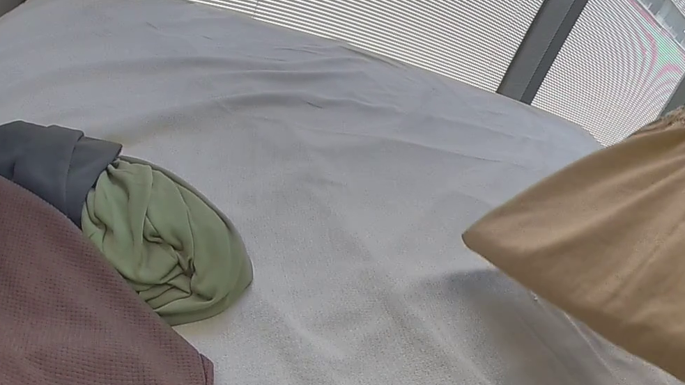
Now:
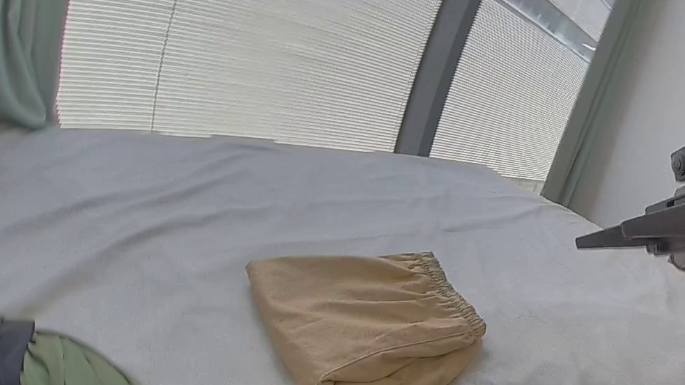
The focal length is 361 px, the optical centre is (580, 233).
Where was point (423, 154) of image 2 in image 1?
[526, 102]
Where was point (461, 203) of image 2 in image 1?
[564, 153]
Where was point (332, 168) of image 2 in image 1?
[444, 92]
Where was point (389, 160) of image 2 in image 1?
[497, 99]
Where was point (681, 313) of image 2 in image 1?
out of view
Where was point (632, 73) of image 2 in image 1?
out of view
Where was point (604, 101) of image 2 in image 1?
out of view
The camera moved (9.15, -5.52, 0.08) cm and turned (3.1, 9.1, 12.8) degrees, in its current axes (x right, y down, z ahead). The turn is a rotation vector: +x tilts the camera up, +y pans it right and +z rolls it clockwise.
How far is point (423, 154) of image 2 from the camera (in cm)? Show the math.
Match in image 1: (526, 102)
Lens distortion: too large to triangulate
Depth ≈ 144.6 cm
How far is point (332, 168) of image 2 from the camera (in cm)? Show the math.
Match in image 1: (444, 92)
Lens distortion: too large to triangulate
Depth ≈ 86.3 cm
